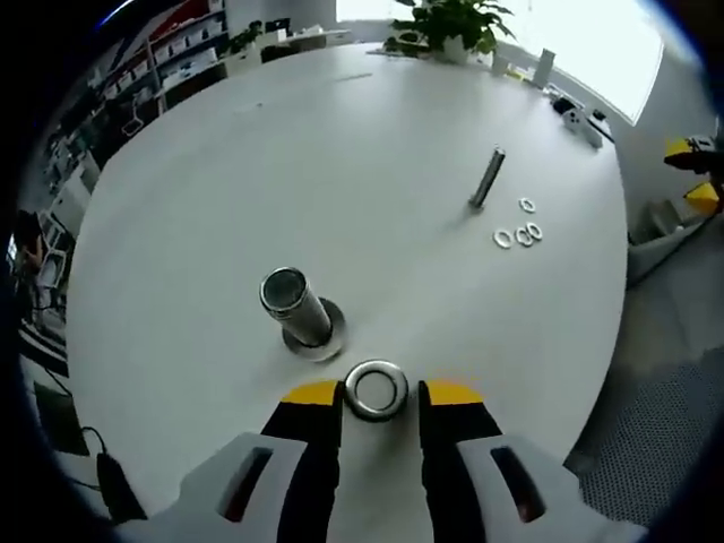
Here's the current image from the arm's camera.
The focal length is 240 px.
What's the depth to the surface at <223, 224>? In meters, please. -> 0.175m
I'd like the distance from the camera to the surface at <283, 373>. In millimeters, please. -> 125mm
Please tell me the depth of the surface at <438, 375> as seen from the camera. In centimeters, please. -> 12.8cm
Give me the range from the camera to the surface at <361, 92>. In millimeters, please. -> 317mm
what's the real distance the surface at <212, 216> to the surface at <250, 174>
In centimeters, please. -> 6.0cm
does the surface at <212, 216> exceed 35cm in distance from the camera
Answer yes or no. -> No
